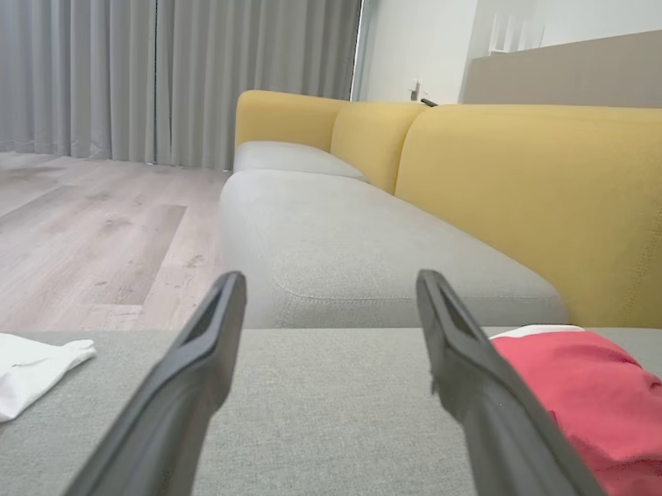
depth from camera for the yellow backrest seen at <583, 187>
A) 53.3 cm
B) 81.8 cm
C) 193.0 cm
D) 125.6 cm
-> B)
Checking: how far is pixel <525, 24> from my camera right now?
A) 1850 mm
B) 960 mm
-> A)
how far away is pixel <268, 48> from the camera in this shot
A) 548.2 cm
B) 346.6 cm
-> B)
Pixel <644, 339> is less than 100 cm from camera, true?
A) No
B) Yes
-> B)
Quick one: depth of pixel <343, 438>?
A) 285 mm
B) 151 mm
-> A)
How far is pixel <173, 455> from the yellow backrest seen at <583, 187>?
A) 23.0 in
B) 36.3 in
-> B)
